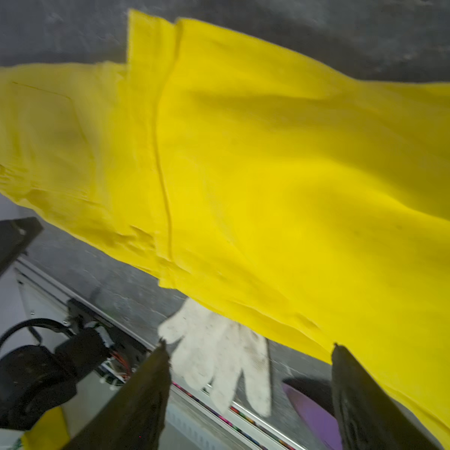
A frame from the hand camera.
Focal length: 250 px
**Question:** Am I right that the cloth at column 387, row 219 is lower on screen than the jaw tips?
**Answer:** No.

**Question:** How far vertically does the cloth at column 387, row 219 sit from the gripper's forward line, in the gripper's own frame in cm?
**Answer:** Looks like 2.3 cm up.

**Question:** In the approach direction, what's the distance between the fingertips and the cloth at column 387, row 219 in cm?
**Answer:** Close to 7.0 cm.

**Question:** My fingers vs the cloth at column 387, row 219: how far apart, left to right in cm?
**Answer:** For the cloth at column 387, row 219: 8.1 cm to the right.

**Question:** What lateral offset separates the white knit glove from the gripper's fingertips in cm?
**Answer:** Roughly 3.0 cm to the left for the white knit glove.

